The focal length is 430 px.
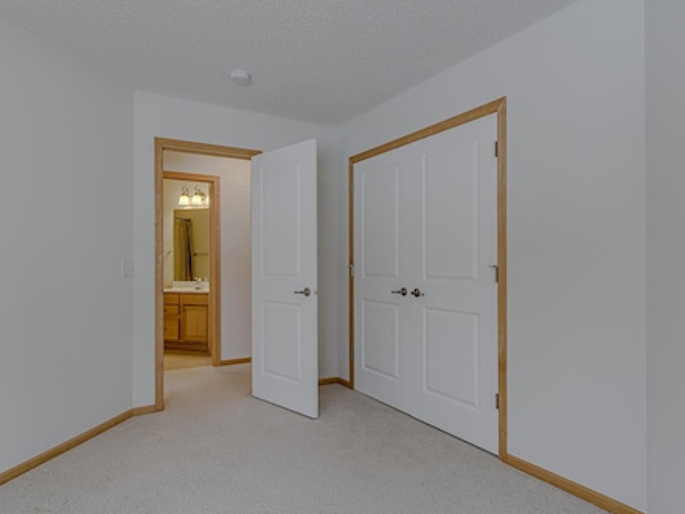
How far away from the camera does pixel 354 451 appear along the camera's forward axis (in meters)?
2.50

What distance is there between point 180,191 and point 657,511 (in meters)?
5.74

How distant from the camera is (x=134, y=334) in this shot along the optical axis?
9.96 feet

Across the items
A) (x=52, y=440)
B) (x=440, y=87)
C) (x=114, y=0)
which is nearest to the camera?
(x=114, y=0)

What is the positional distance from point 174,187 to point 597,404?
5478 millimetres

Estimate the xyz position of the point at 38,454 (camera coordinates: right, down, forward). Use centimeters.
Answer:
(-168, 109, 225)

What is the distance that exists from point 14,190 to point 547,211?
275cm

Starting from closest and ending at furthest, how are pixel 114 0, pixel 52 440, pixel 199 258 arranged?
pixel 114 0
pixel 52 440
pixel 199 258

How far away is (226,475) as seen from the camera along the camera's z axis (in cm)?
216

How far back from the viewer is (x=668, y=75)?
5.55 ft

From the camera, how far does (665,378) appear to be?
66.7 inches

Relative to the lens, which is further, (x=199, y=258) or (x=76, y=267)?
(x=199, y=258)

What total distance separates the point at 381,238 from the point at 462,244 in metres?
0.83

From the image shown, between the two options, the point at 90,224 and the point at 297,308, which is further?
the point at 297,308

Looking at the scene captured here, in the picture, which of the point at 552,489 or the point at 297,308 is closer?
the point at 552,489

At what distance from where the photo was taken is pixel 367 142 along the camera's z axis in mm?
3606

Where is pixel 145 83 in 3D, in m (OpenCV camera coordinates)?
(-1.39, -1.22, 2.96)

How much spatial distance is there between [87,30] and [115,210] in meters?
1.12

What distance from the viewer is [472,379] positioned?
2626 mm

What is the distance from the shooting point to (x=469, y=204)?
2664mm

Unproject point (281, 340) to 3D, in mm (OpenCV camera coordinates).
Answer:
(-483, 658, 3313)

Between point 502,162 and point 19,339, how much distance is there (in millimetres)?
2769

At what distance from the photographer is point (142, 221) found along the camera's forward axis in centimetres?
309
